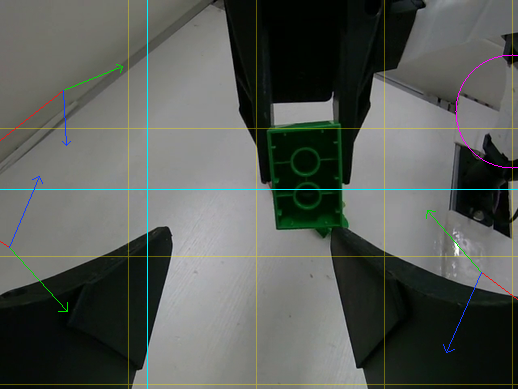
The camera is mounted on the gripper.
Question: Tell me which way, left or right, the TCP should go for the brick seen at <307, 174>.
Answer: right

